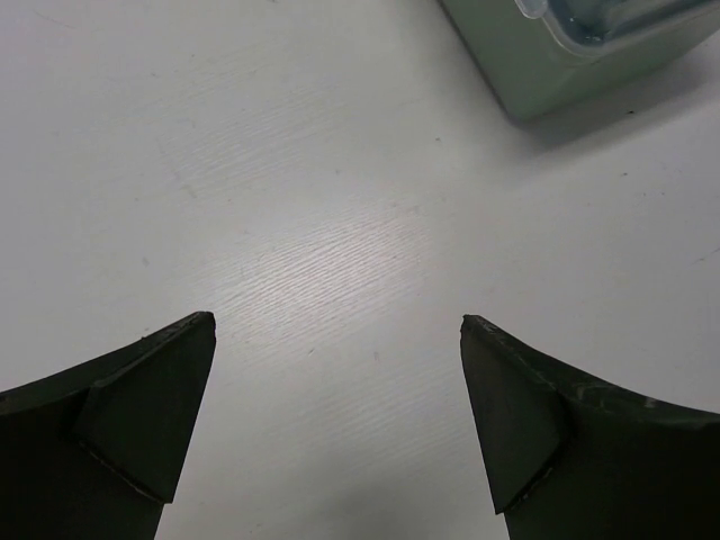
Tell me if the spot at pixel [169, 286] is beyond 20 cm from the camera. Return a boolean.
True

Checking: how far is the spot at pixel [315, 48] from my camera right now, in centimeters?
38.6 cm

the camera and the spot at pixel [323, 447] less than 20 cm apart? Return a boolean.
False

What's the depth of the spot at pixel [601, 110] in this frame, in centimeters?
38.7 cm

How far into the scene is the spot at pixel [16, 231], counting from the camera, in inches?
13.4 in

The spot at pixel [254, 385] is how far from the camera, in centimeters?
32.5 cm

